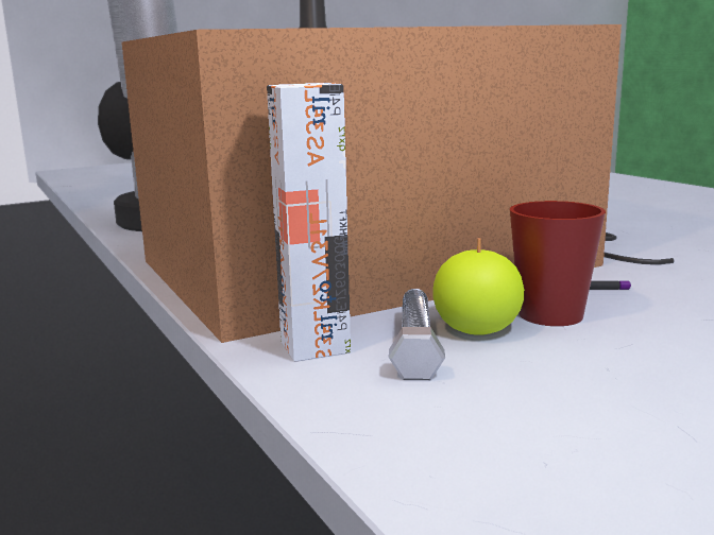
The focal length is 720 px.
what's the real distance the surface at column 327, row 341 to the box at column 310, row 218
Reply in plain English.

Roughly 0.088 m in a straight line.

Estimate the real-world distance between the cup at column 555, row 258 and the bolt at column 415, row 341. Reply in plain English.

I get 0.140 m.

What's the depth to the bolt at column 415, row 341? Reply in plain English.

0.454 m or so.

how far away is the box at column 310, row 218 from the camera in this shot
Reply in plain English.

The box at column 310, row 218 sits about 0.471 m away.

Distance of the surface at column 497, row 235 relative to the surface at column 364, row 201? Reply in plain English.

Looks like 0.137 m.

